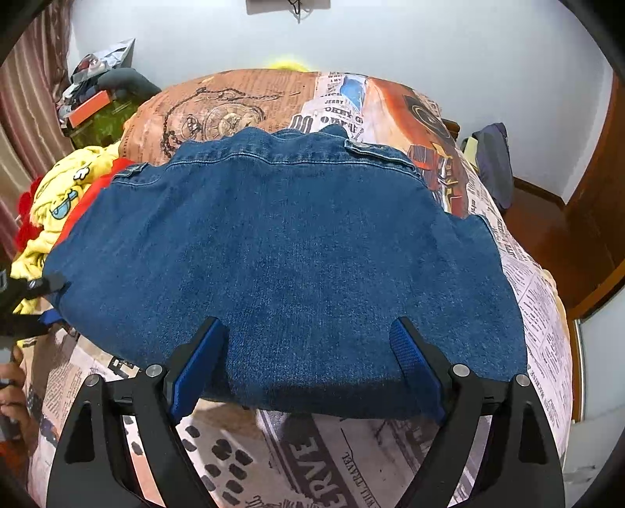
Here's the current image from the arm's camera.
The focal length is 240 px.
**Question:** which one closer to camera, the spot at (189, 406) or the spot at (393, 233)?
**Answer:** spot at (189, 406)

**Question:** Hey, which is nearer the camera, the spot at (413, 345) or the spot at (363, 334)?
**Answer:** spot at (413, 345)

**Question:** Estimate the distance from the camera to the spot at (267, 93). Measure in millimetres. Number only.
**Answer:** 438

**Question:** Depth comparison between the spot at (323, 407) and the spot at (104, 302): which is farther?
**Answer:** spot at (104, 302)

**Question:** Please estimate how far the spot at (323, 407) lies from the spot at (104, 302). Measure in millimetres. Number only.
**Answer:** 167

